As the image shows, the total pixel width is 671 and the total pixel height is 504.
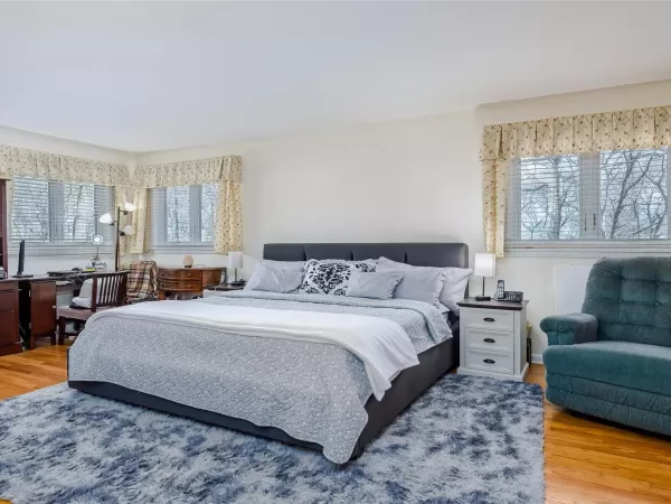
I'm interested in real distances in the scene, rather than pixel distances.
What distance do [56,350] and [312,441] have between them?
379cm

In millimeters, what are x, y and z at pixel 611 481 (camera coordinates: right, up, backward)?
(1303, -1084, -2270)

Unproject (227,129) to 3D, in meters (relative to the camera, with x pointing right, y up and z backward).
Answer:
(-1.24, 1.40, -5.26)

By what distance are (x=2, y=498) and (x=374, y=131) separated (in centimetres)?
434

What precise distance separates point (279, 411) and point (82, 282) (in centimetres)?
419

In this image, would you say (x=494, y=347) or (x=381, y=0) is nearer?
(x=381, y=0)

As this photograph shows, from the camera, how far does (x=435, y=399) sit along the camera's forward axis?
131 inches

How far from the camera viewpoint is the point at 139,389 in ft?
9.78

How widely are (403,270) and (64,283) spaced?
3.95 meters

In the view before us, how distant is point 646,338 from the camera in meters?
3.32

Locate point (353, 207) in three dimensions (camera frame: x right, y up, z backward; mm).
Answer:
(200, 492, -5206)

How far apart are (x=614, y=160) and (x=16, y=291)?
5877 mm

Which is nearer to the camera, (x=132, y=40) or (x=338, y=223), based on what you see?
(x=132, y=40)

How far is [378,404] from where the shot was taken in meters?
2.61

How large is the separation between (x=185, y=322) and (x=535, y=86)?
133 inches

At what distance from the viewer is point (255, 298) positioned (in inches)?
167

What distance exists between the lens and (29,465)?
7.53ft

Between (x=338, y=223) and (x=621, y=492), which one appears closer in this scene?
(x=621, y=492)

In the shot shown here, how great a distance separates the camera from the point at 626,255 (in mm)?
4121

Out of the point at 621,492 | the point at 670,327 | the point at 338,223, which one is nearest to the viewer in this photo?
the point at 621,492

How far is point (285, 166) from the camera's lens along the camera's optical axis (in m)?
5.63

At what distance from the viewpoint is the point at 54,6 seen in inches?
98.2

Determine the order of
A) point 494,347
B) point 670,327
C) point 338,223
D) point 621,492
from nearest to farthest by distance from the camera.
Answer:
point 621,492 → point 670,327 → point 494,347 → point 338,223
